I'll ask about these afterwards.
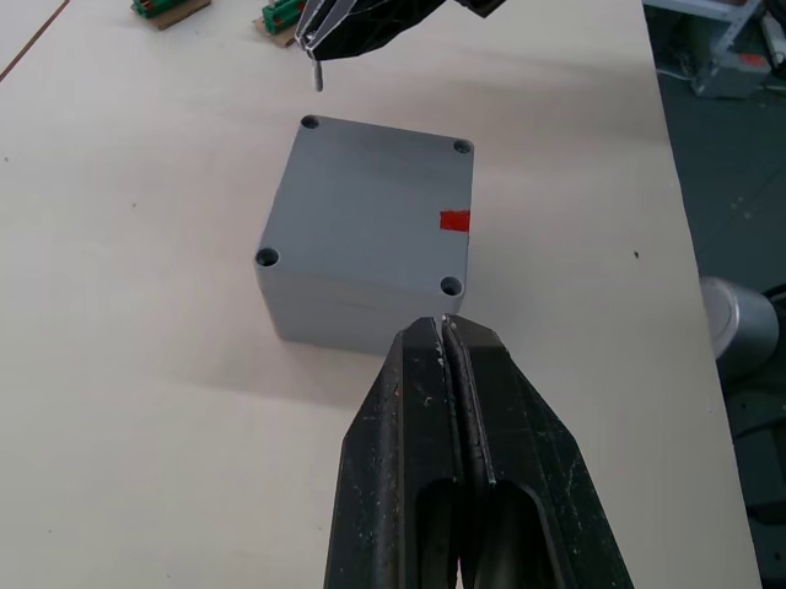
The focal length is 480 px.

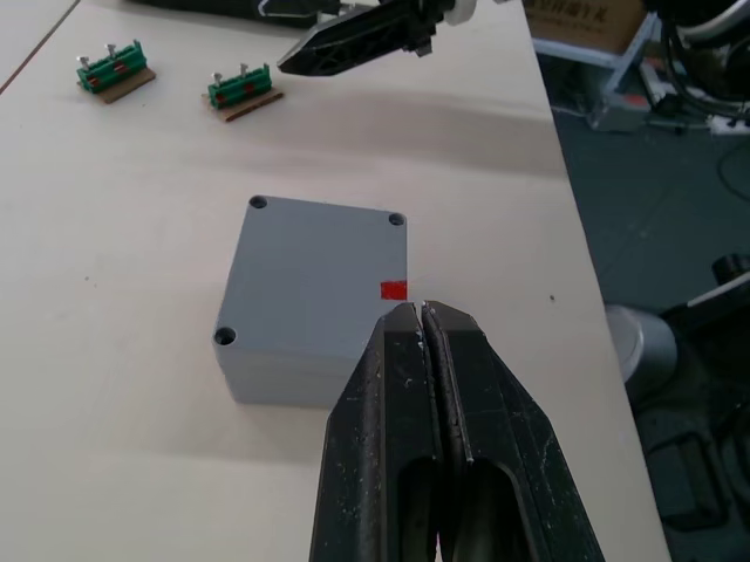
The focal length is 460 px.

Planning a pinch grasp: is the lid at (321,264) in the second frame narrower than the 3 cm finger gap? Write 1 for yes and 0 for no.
0
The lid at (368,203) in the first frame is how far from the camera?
16.9 cm
